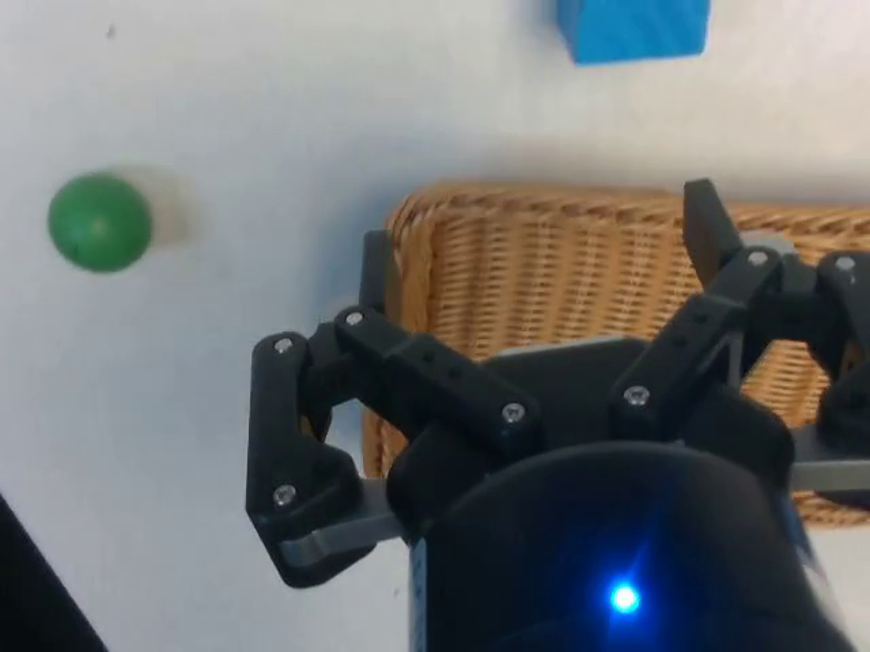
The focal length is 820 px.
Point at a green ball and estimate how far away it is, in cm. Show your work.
Pixel: (98, 213)
Opposite edges: (100, 174), (100, 270)
Apparent size = 270 - 174 = 96 px
Physical size ~ 4.4 cm
Distance = focal length * physical size / apparent size = 820 * 4.4 / 96 = 37.6 cm
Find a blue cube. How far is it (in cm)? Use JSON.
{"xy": [605, 30], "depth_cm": 30.3}
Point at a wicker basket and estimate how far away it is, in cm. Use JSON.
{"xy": [509, 265], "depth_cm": 41.0}
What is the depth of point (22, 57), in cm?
35.6
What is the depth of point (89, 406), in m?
0.48
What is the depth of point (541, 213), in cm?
33.8
